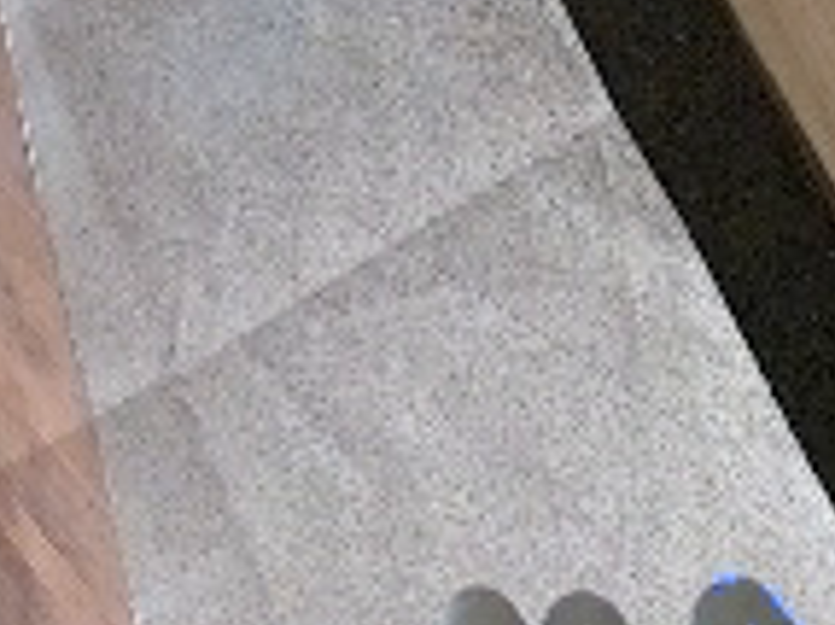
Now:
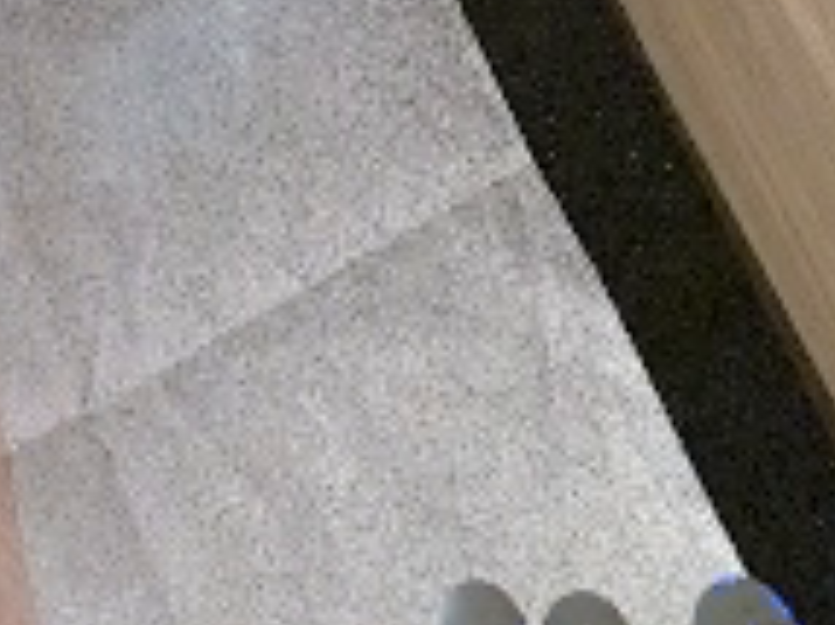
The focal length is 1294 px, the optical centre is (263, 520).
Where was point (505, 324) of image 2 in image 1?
[590, 277]
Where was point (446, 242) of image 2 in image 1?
[528, 195]
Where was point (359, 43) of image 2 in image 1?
out of view
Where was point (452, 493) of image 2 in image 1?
[540, 447]
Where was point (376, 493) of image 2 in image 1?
[462, 448]
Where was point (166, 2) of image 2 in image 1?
out of view
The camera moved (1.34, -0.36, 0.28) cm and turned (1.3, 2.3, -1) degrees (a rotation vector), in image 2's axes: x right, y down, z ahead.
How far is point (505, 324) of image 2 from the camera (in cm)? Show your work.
Match in image 1: (590, 277)
Lens distortion: small, but non-square pixels can throw off triangulation
Estimated depth ≈ 49.1 cm
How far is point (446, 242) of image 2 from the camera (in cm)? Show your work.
Match in image 1: (528, 195)
Lens distortion: small, but non-square pixels can throw off triangulation
Estimated depth ≈ 50.1 cm
